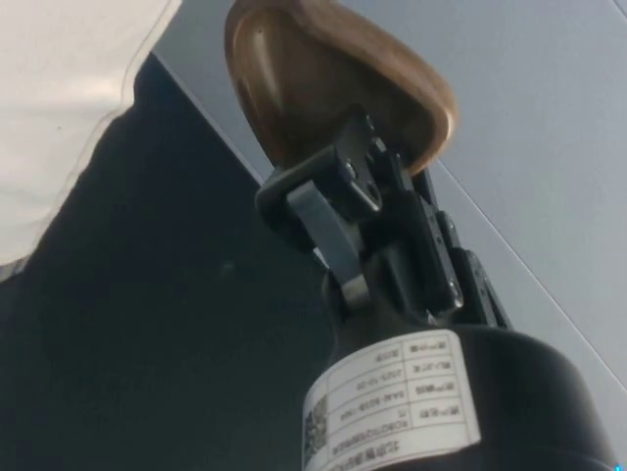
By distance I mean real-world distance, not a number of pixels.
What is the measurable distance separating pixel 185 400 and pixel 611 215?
2.804 ft

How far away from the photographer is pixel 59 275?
112.9 cm

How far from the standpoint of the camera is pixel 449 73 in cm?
109.1

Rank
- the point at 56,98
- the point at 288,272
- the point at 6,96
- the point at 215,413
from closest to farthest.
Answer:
the point at 6,96 → the point at 56,98 → the point at 215,413 → the point at 288,272

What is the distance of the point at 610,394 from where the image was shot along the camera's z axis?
1223 millimetres

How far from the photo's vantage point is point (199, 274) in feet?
4.180

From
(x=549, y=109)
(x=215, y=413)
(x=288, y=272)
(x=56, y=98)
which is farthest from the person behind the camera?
(x=288, y=272)

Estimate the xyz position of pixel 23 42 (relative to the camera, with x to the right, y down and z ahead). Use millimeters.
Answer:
(-230, -160, 472)

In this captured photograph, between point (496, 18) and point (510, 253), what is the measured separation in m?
0.450

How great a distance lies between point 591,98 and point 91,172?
0.955m

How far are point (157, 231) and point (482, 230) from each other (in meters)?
0.675

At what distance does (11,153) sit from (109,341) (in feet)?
1.922

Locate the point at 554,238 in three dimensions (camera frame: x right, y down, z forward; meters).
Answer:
(0.455, -0.015, 1.139)

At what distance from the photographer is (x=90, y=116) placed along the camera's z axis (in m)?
0.666

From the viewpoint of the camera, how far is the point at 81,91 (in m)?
0.606

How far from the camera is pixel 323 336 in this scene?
4.497 feet

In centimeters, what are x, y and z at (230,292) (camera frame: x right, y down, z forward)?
(-18.4, 10.1, 129.5)

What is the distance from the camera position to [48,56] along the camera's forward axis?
51.4 centimetres

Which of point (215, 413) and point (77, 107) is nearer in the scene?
point (77, 107)

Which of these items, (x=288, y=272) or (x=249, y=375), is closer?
(x=249, y=375)

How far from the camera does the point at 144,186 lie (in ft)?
4.227

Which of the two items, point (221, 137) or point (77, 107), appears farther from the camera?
point (221, 137)

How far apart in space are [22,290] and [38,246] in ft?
0.288
